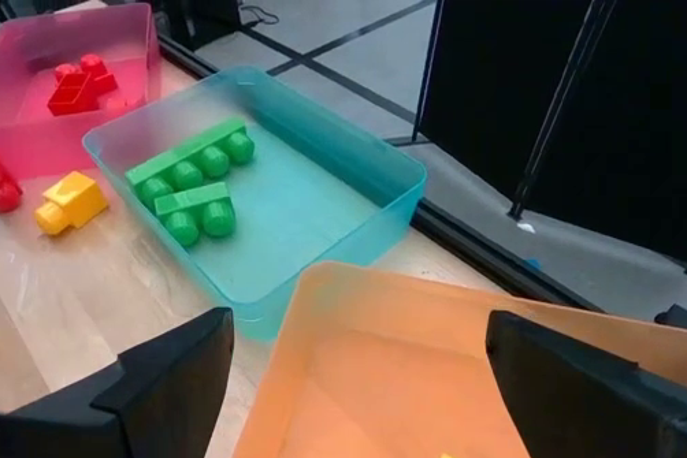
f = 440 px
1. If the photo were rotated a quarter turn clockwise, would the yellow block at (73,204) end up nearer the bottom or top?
Top.
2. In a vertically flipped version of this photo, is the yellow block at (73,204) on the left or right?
Left.
